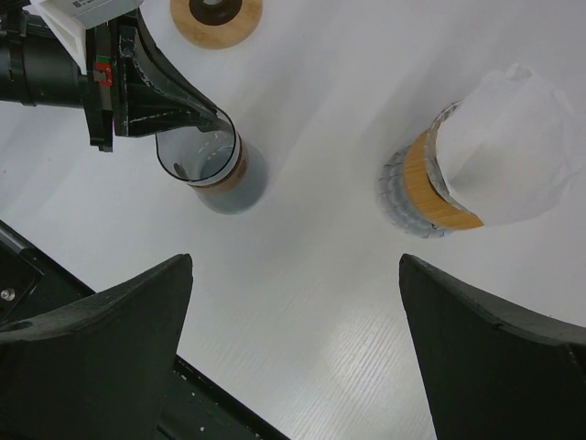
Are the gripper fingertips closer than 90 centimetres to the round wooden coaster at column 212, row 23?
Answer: Yes.
